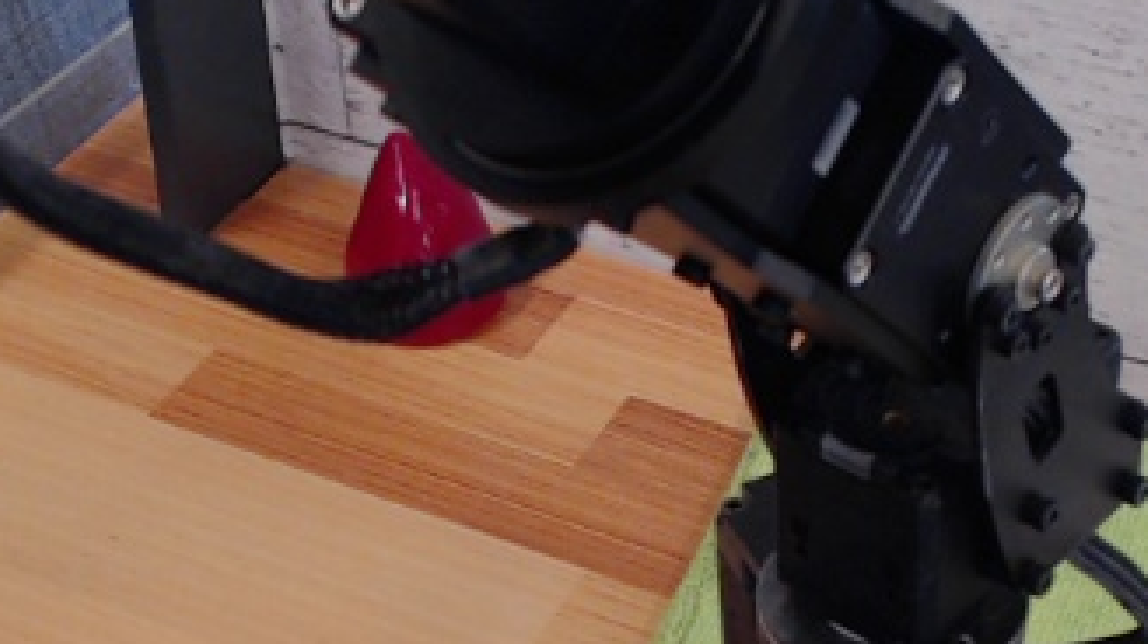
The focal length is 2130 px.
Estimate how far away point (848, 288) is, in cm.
23.7
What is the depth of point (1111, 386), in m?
0.291
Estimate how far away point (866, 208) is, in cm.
23.6
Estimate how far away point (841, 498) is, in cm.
29.4
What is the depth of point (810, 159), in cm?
23.1
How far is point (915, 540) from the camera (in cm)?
28.9
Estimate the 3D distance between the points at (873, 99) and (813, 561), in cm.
8.5
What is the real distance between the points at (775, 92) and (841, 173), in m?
0.042
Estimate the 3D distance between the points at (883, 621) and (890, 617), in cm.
0.2
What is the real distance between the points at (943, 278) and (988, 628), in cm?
7.1
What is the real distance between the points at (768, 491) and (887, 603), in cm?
4.4
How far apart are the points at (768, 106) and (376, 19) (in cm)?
5.1
